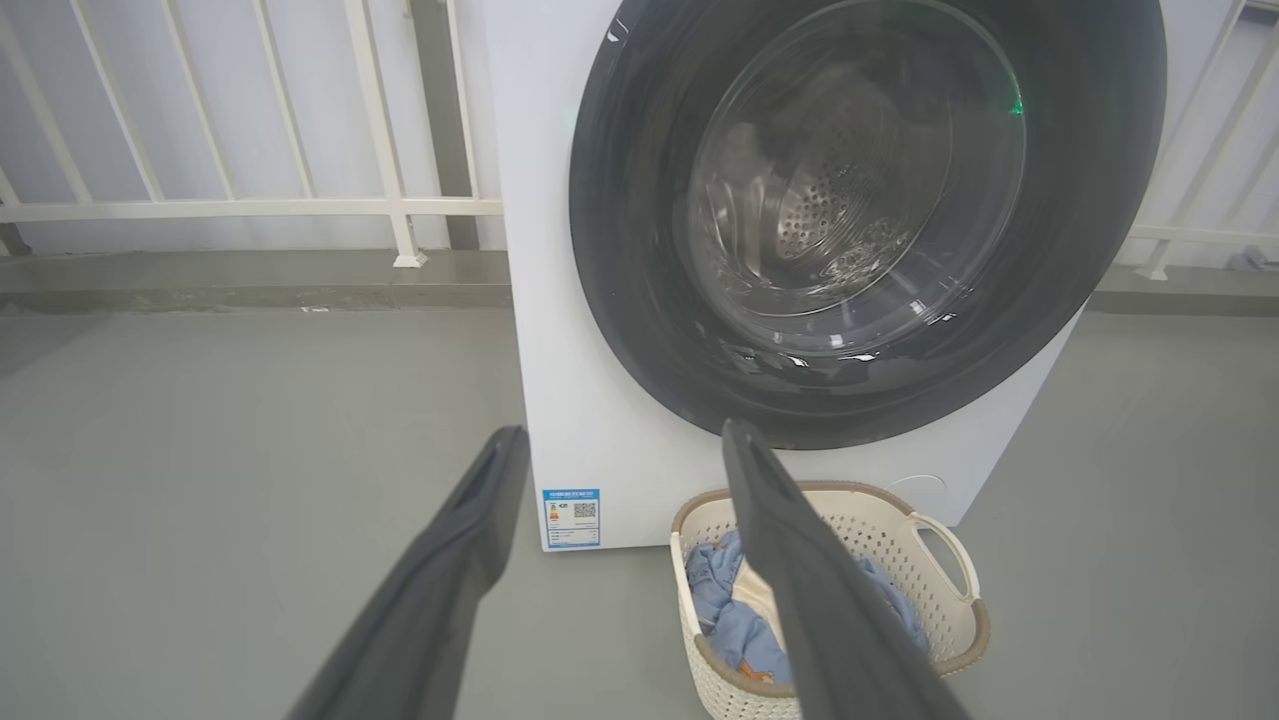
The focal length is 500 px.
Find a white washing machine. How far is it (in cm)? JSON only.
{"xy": [823, 183], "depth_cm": 46.0}
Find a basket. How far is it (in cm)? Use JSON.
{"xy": [876, 523], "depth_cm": 58.4}
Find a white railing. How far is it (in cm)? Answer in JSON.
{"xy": [233, 206], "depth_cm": 109.8}
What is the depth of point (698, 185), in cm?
42.0
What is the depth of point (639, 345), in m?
0.439
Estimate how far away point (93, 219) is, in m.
1.088
